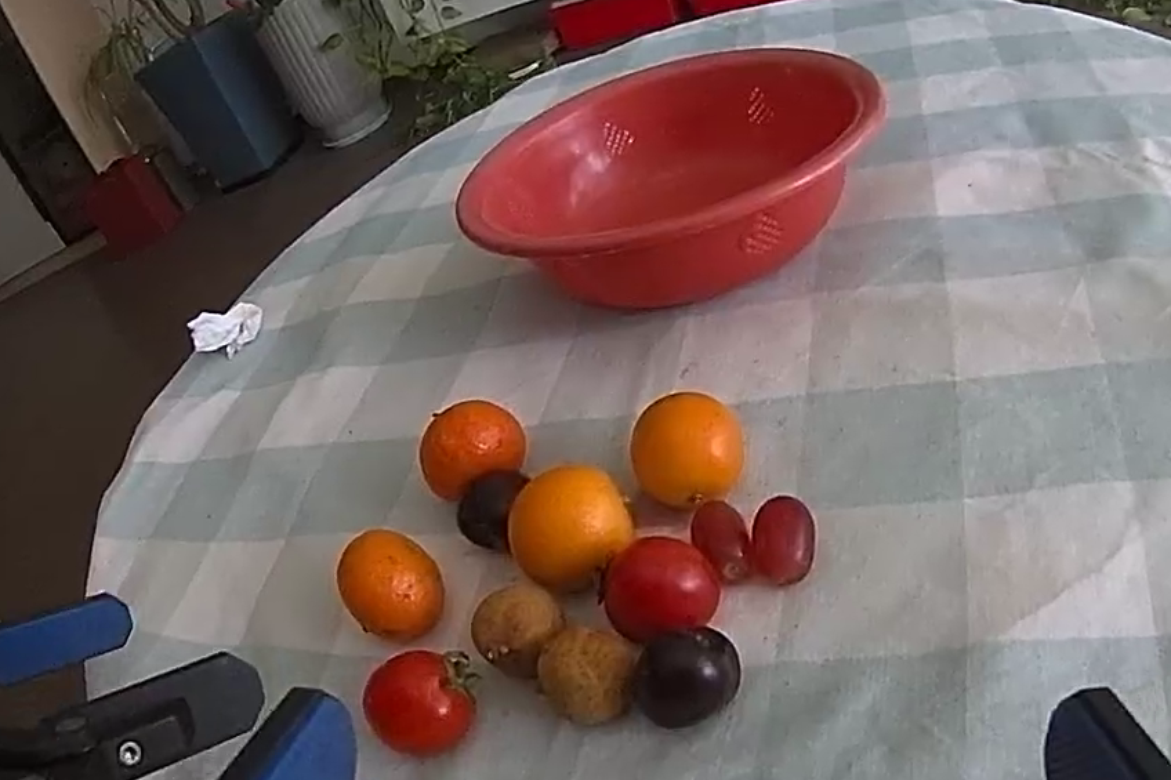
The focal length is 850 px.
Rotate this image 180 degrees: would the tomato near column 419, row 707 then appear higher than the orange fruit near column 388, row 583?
Yes.
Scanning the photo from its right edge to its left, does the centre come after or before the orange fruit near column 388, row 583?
Before.
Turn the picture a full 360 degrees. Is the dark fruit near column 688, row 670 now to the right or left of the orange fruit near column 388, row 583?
Right.
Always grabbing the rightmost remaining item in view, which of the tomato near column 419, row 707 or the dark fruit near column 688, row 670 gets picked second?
The tomato.
